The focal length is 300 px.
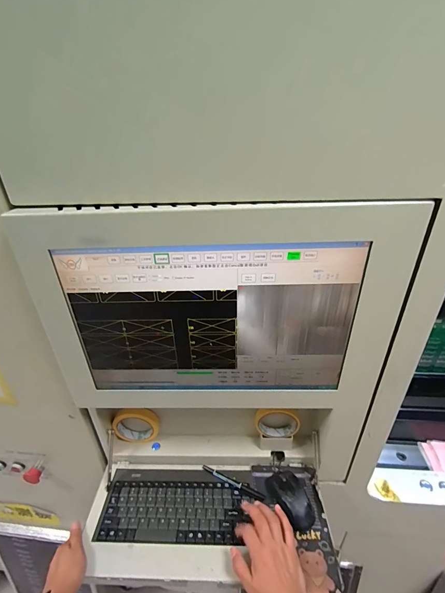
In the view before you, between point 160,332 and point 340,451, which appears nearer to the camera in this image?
point 160,332

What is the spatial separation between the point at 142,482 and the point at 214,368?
0.33 meters

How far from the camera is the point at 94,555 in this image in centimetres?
48.4

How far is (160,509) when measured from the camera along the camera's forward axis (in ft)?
1.81

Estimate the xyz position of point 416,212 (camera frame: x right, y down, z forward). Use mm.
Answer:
(228, -98, 365)

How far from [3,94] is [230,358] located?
442mm

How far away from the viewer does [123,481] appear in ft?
1.96

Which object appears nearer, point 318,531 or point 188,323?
point 188,323

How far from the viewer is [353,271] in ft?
1.30

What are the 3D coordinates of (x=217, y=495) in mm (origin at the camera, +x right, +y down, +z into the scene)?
(-11, 389, 572)

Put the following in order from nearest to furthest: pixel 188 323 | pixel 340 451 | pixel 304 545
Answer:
pixel 188 323 → pixel 304 545 → pixel 340 451

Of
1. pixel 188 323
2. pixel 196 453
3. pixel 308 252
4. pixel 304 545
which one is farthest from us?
pixel 196 453

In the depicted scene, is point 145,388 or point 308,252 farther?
point 145,388

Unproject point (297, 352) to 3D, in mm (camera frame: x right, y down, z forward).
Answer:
(115, 86, 462)

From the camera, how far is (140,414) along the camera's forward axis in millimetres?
632

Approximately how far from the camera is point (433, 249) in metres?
0.38

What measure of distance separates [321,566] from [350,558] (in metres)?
0.44

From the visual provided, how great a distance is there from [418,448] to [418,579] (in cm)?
32.9

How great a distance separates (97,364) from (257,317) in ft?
0.89

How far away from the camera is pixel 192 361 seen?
1.560 ft

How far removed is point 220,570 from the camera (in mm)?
470

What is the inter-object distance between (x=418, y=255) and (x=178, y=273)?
0.30 m

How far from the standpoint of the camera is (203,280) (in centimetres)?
40.9
